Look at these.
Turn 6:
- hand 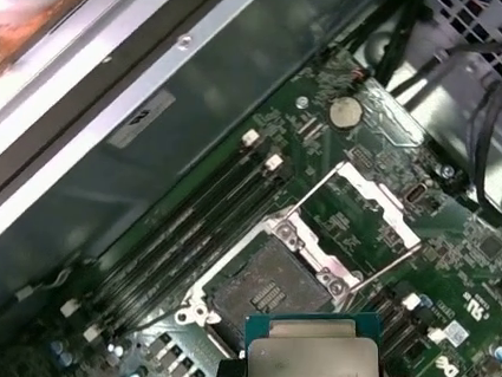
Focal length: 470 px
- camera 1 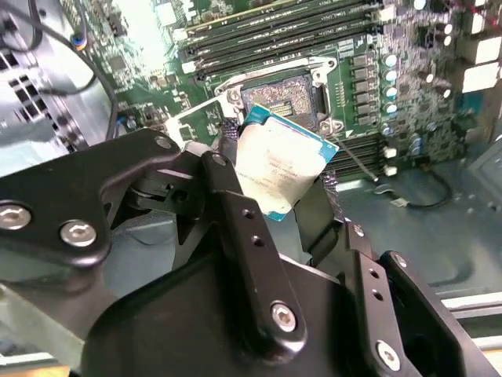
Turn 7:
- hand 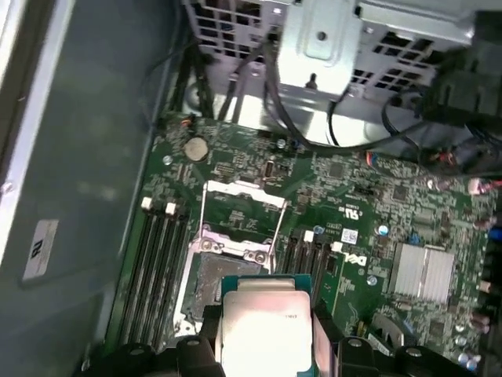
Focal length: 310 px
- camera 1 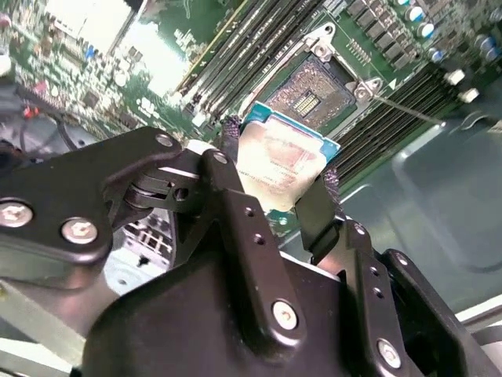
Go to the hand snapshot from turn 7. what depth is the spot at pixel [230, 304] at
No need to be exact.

15 cm from the camera.

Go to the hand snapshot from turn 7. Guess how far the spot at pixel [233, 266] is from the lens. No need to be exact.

It's roughly 26 cm from the lens.

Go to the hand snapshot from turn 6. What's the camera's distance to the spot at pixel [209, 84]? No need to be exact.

About 21 cm from the camera.

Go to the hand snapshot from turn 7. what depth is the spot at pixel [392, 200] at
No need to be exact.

Approximately 27 cm.

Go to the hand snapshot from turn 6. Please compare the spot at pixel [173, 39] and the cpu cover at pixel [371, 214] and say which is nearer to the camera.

That's the spot at pixel [173, 39].

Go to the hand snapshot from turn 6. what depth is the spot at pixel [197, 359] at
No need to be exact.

Approximately 29 cm.

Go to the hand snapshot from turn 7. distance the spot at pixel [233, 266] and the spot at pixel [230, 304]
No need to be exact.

Somewhere around 11 cm.

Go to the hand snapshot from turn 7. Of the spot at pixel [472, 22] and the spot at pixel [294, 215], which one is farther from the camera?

The spot at pixel [294, 215] lies farther out.

